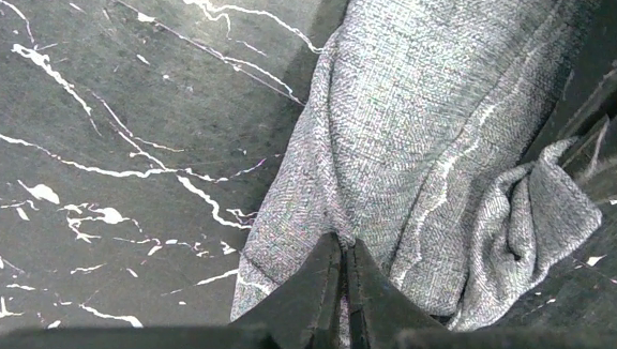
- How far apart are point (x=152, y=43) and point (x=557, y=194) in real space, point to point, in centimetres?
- I get 13.2 cm.
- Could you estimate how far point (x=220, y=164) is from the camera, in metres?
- Looks like 0.165 m.
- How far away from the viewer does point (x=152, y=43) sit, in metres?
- Close to 0.151 m.
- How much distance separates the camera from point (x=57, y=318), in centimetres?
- About 18.1 cm.
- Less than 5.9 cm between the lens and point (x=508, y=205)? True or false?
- False
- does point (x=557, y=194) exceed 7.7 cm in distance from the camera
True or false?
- True
